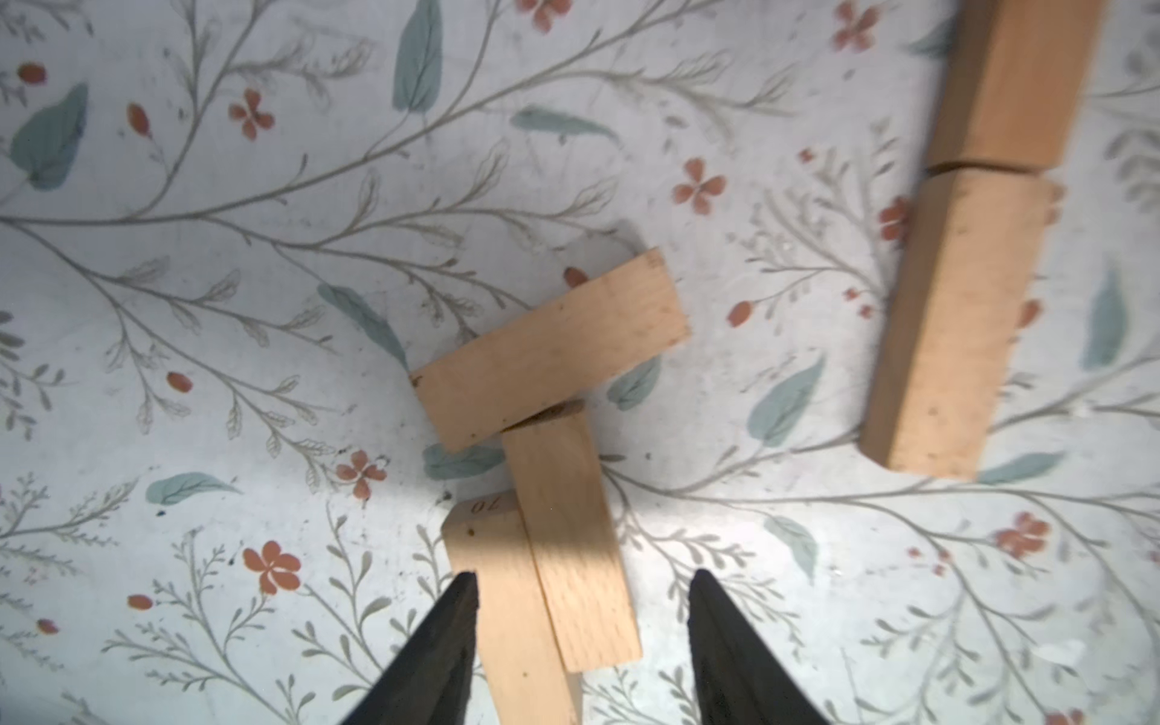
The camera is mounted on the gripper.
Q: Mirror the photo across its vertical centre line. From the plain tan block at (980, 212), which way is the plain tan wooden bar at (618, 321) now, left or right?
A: Right
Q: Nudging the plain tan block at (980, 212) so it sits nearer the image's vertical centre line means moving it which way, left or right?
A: Left
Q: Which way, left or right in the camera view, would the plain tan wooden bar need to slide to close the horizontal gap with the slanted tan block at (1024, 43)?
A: Right
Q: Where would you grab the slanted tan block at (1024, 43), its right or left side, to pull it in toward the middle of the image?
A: Left
